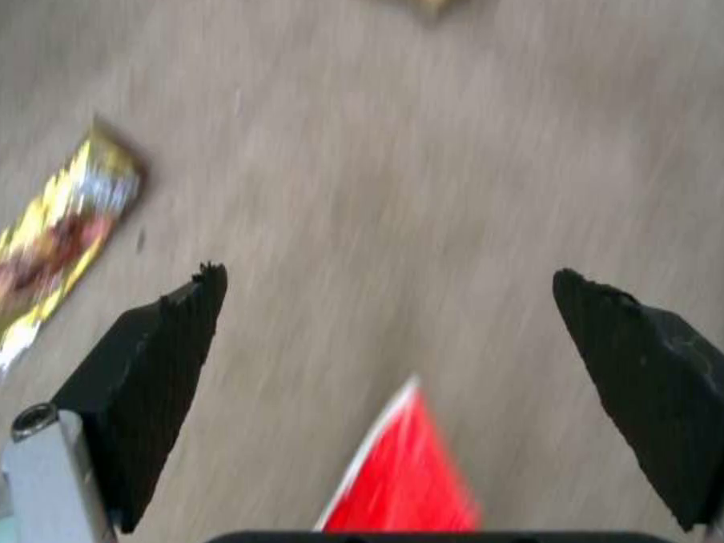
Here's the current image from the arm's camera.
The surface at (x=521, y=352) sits 28.6 cm from the camera.
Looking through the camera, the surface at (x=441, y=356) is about 28.8 cm away.
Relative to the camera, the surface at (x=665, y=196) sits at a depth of 32.6 cm.
